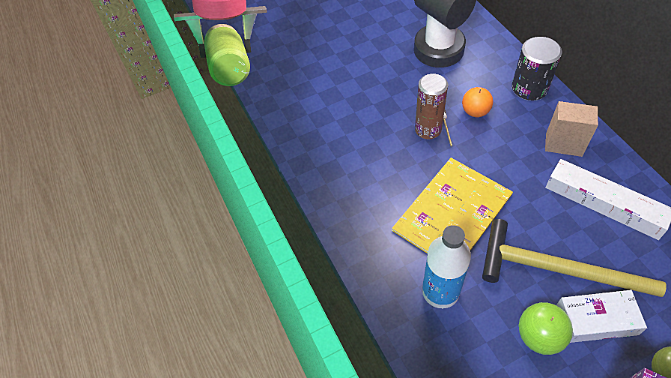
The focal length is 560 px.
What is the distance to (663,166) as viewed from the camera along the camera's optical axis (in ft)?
4.736

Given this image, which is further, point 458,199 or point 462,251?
point 458,199

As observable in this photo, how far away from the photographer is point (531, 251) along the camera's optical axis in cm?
93.4

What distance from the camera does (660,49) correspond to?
1.302m

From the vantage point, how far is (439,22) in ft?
3.676

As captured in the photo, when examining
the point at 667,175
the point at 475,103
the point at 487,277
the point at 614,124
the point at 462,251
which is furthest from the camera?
the point at 614,124

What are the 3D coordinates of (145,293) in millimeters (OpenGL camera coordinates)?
(-584, -321, -1719)

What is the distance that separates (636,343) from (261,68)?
89.5 centimetres

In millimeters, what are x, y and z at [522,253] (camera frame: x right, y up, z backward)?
(311, -108, -931)

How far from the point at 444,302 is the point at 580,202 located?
326 mm

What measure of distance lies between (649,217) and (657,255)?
0.217 feet

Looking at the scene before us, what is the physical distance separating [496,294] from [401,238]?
18.6 cm

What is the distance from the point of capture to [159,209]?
188.7cm

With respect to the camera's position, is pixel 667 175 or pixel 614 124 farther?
pixel 614 124

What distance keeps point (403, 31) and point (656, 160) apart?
2.488 ft

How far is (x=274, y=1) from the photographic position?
137.3 centimetres

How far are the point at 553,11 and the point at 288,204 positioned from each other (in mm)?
991

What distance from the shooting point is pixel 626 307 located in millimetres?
861

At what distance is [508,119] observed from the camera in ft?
3.682

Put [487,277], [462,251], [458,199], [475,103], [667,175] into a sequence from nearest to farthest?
[462,251]
[487,277]
[458,199]
[475,103]
[667,175]

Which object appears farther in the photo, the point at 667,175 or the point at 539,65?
the point at 667,175

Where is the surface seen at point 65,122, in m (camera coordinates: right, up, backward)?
(-1.031, 0.253, -2.135)

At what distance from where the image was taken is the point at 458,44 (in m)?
1.200
